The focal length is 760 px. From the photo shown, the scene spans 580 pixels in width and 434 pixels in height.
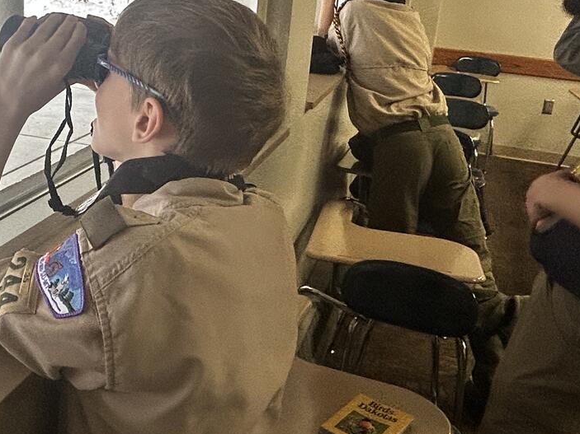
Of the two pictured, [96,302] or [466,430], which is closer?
[96,302]

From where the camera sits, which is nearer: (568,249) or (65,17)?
(65,17)

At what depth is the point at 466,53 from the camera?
6.00m

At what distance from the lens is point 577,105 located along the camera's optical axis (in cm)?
599

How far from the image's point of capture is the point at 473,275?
2071 millimetres

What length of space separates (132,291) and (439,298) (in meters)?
1.22

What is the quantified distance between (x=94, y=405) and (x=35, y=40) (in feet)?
1.42

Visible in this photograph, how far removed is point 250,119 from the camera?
0.90m

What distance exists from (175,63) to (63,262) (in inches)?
10.1

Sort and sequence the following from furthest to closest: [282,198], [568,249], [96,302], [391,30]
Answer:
[391,30] > [282,198] > [568,249] > [96,302]

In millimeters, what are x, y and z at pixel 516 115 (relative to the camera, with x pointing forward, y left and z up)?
(6090, -1740, 800)

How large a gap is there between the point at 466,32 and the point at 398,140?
11.8 ft

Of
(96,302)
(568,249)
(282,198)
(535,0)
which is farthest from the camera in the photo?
(535,0)

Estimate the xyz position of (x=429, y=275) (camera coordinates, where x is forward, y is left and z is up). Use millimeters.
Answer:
(1885, -328, -136)

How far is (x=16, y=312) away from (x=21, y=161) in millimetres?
598

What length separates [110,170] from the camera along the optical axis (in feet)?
3.82

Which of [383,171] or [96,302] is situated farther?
[383,171]

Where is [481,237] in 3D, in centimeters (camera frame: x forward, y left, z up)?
(294, -70, -7)

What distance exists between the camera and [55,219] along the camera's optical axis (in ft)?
4.11

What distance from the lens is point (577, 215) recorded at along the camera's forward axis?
1.33 metres

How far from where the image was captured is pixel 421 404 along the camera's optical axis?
58.4 inches

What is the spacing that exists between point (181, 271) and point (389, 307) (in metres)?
1.18

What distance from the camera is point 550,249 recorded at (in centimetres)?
146
